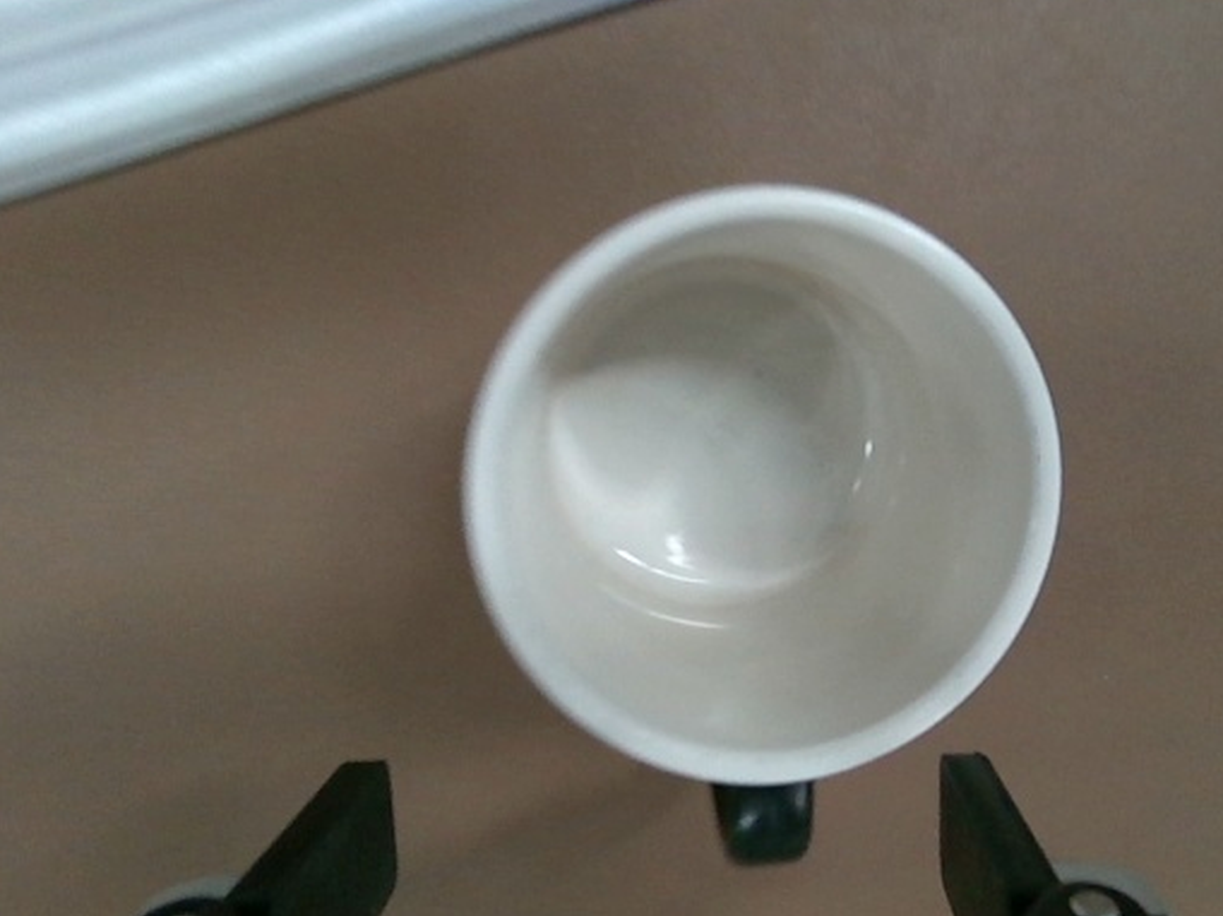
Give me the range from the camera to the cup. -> 21.3 cm.
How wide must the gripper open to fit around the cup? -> 9.8 cm.
